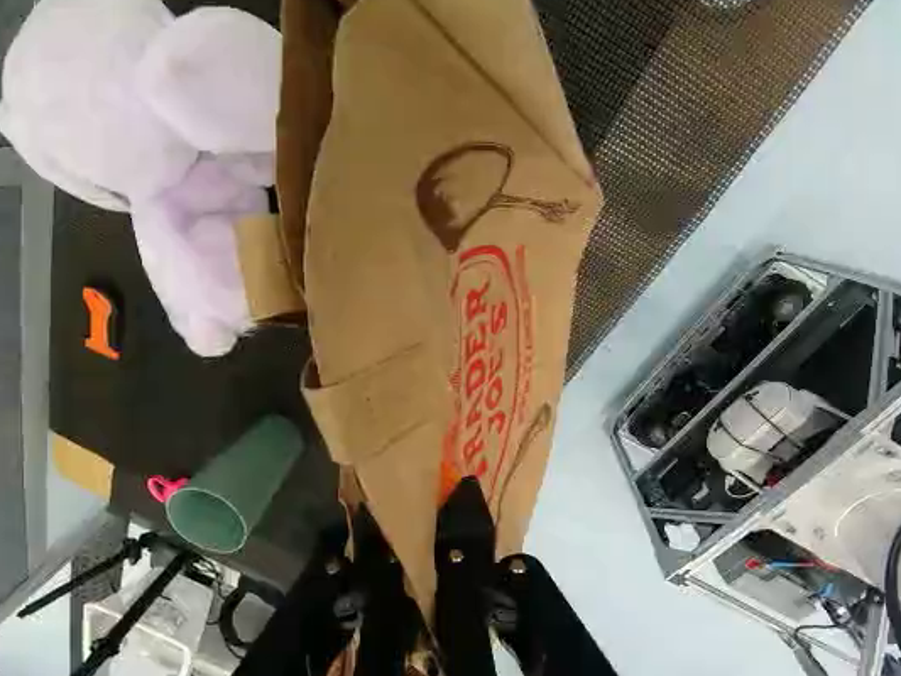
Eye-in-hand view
* **width of the green cup:** 8.4 cm
* **larger camera distance the plush toy or the green cup:** the green cup
* **est. distance the plush toy to the green cup:** 35.0 cm
